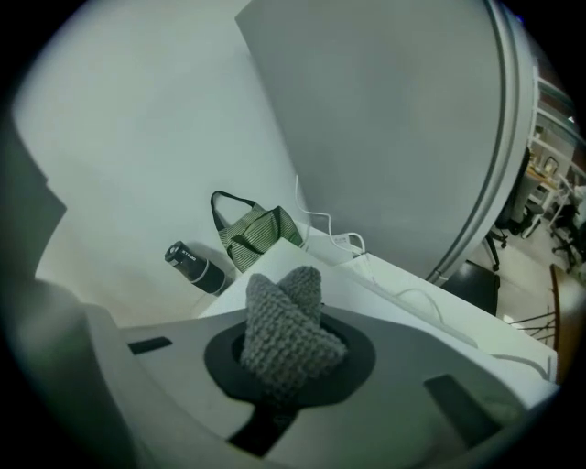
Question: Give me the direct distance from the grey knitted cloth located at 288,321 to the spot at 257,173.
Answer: 47.7 centimetres

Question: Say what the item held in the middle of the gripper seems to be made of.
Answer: It seems to be made of grey knitted or crocheted yarn.

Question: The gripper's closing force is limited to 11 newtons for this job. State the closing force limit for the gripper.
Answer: 11 newtons

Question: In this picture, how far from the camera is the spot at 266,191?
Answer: 49.4 centimetres

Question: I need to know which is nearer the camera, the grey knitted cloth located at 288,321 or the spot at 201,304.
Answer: the grey knitted cloth located at 288,321

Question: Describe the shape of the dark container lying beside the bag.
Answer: It is roughly cylindrical.

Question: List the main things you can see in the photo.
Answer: There is a grey knitted item, a green bag, a black bottle, a white cable, a white table, a grey panel and some office furniture in the background.

